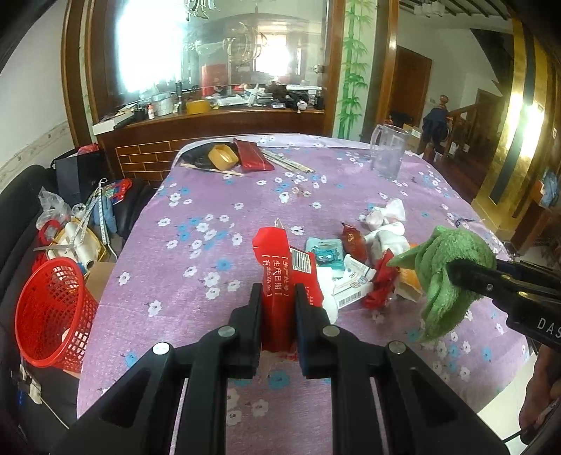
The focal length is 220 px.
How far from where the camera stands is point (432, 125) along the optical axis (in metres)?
2.061

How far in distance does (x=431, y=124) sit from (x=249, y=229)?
10.121 feet

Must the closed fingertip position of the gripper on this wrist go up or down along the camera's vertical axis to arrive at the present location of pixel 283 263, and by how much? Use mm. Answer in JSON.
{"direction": "up", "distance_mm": 20}

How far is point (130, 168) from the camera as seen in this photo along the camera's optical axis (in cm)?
94.4

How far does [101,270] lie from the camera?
429 millimetres

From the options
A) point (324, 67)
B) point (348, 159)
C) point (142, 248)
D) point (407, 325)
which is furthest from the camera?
point (324, 67)

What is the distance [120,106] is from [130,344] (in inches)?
50.89

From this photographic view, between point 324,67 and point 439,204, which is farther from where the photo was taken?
point 324,67

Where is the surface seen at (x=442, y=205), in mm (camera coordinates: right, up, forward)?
(460, 80, 475)

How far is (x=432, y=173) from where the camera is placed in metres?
0.607

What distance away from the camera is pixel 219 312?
25.5cm

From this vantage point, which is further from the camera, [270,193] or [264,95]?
[264,95]

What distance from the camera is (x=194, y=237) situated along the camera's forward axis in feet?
1.154

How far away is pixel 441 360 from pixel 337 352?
0.272 metres

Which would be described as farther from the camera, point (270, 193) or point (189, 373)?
point (270, 193)

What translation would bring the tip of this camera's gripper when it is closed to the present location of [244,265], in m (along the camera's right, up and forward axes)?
(-0.050, -0.011, 0.184)

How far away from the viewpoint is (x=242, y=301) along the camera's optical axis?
10.59 inches

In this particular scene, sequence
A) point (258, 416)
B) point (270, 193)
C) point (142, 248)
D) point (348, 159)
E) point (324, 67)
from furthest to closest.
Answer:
point (324, 67) → point (348, 159) → point (270, 193) → point (142, 248) → point (258, 416)

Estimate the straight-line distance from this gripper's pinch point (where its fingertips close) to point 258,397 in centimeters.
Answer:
14.9

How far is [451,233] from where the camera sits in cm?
12.7

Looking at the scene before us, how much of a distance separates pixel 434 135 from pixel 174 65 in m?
3.108

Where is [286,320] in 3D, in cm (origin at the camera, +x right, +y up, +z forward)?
(0.4, -4.2, 9.8)

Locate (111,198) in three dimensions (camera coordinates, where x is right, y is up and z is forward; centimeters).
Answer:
(-80.9, 17.3, 79.9)

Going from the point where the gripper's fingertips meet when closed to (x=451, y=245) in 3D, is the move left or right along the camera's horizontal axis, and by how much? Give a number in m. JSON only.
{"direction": "right", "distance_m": 0.127}

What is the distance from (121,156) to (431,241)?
1315mm

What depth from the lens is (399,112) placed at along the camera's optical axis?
3.559 m

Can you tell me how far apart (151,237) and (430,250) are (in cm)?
40.4
